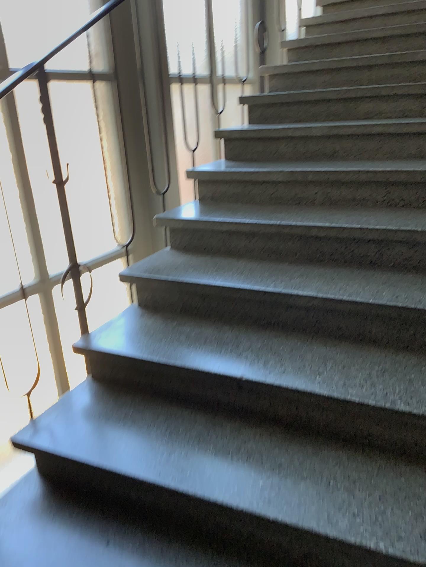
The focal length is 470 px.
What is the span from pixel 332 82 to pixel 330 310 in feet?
5.70

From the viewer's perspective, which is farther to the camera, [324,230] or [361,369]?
[324,230]

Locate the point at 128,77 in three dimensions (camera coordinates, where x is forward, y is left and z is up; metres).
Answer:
(2.34, 0.41, 0.99)

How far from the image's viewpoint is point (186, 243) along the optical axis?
2055 millimetres

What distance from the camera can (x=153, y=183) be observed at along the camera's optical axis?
8.39ft

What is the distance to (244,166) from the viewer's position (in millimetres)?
2389

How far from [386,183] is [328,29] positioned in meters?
1.92

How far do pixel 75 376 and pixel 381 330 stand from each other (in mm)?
1461

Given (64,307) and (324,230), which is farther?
(64,307)

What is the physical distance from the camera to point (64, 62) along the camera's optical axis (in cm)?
212

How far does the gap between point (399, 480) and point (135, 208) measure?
1879mm

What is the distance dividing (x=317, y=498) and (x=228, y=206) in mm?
1382

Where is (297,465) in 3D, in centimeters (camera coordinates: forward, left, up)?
(126, -23, -50)

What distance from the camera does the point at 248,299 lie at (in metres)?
1.64

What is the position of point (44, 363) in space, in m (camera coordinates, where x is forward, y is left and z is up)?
(2.15, 0.76, -0.39)

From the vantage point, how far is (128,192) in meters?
2.56

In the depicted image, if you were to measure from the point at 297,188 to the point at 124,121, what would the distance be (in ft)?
3.20

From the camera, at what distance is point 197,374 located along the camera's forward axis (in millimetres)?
1461

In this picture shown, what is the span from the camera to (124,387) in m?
1.63

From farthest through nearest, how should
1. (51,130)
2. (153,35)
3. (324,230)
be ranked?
(153,35) > (324,230) > (51,130)

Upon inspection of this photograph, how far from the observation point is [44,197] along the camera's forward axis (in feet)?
7.02

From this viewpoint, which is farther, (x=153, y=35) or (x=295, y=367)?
(x=153, y=35)

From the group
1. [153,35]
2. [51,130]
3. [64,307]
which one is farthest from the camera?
[153,35]
